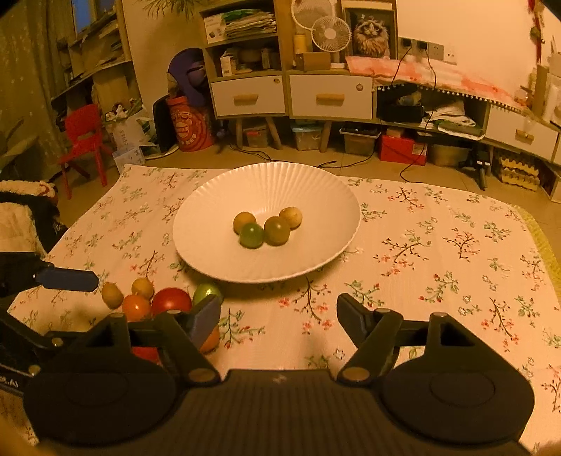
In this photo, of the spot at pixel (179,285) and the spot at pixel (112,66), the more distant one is the spot at pixel (112,66).
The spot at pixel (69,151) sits 1222 mm from the camera.
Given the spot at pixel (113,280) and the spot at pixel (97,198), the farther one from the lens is the spot at pixel (97,198).
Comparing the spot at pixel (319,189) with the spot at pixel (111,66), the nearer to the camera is the spot at pixel (319,189).
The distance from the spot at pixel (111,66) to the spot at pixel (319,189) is 1894 mm.
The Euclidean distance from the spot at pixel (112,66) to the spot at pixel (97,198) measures 951 mm.
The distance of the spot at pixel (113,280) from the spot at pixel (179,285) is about 104 mm.
